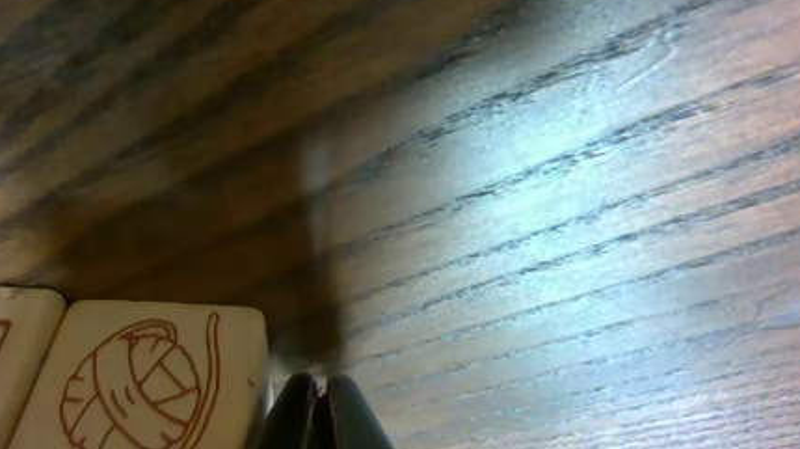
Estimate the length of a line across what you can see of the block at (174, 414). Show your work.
Real span ≈ 3.1 cm
Edge pixels: (26, 409), (261, 418)
Apparent span = √((261 − 26)² + (418 − 409)²) = 235 px
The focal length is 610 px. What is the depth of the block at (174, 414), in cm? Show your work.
Depth = focal length × real span ÷ apparent span = 610 × 3.1 ÷ 235 = 8.0 cm
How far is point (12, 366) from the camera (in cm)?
8.0
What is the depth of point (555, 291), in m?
0.083
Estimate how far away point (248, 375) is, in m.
0.081
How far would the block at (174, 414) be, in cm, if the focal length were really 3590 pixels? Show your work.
Depth = focal length × real span ÷ apparent span = 3590 × 3.1 ÷ 235 = 47.4 cm
